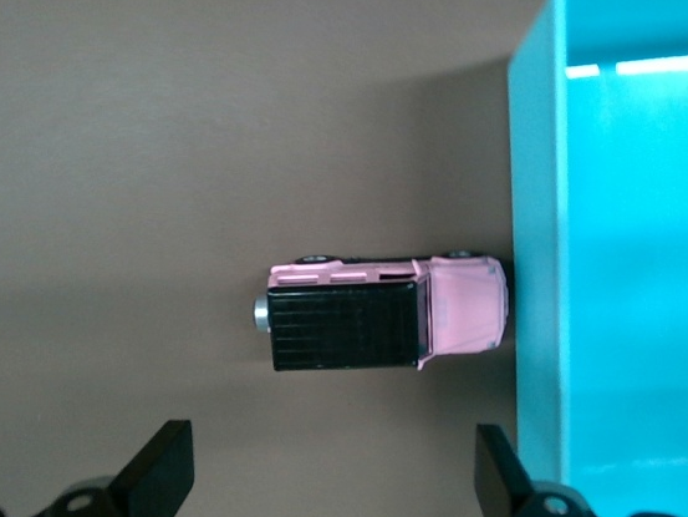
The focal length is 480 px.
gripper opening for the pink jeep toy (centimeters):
5
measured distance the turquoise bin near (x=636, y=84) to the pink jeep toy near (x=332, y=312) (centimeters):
17
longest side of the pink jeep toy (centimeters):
12
